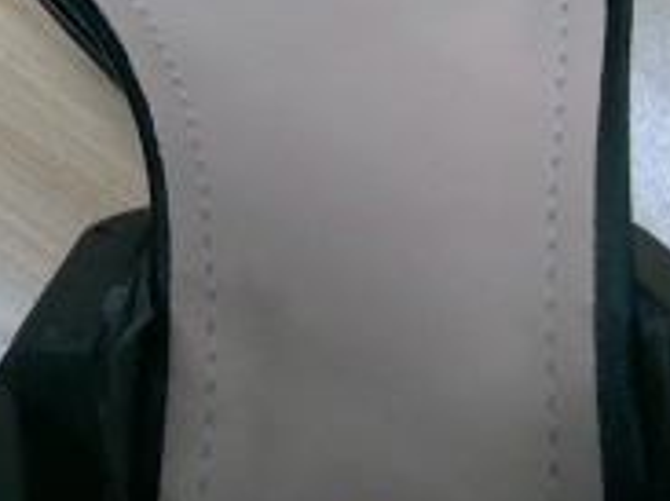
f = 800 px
Find which of the spot at (529, 133) and the spot at (23, 60) lies farther from the camera.
spot at (23, 60)
The spot at (598, 495) to the spot at (529, 133), how far, in mm? Number only.
35
Is the spot at (23, 276) or is the spot at (320, 56) the farther one from the camera?
spot at (23, 276)
What's the depth to the spot at (195, 287), in mm? Number only.
80
If I'm looking through this camera, how far away is the spot at (188, 151), in mm? Number only.
80
Would you say the spot at (598, 495) sits under 100 millimetres away from the camera? (yes/no)
yes
